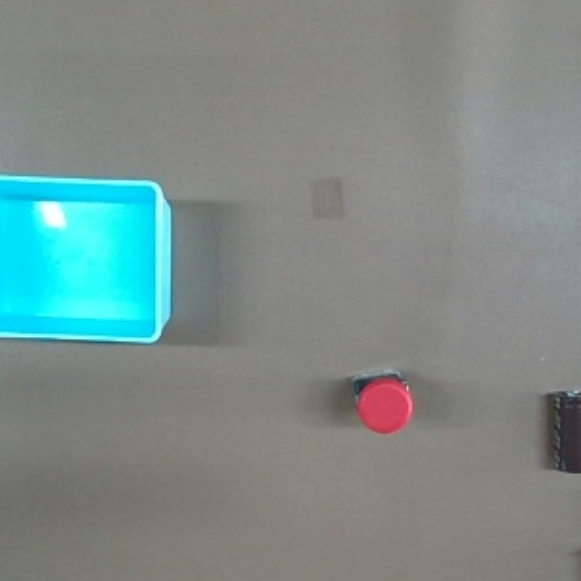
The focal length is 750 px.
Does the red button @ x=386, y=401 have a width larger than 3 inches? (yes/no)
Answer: no
